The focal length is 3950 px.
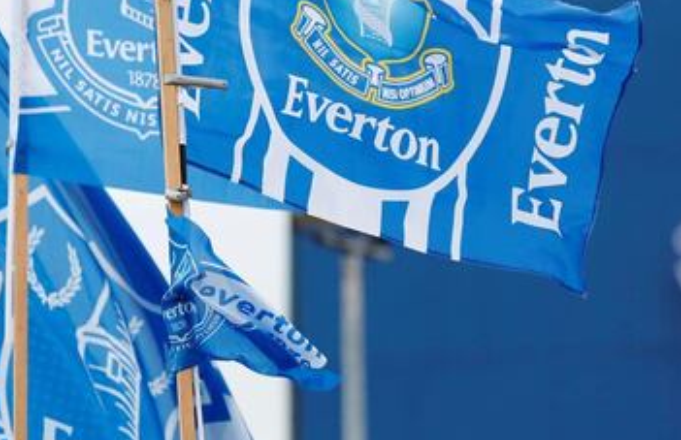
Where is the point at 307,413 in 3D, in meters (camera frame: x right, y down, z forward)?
(-0.32, 1.90, 38.64)

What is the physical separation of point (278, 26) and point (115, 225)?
216 centimetres

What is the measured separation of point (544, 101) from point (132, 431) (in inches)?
96.6

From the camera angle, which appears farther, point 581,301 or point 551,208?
point 581,301

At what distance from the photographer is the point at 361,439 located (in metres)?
35.8

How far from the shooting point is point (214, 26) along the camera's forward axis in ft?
51.4

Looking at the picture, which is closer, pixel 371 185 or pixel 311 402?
pixel 371 185

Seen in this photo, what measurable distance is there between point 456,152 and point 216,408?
1.98 m

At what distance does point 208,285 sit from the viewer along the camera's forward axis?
1512 cm

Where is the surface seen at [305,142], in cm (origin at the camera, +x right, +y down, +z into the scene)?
(-14, -31, 1558)

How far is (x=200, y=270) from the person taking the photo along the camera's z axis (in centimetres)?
1513

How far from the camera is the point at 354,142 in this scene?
1565cm

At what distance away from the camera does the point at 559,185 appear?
52.8 ft

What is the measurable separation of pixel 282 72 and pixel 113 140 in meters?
0.97

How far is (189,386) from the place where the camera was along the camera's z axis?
15.0m

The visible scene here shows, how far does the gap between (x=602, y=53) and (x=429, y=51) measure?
0.78 metres

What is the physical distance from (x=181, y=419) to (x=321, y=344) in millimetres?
23656

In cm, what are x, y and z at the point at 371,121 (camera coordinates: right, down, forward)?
(12, -39, 1572)

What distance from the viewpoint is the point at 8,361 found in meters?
17.5

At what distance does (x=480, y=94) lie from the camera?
16064 millimetres
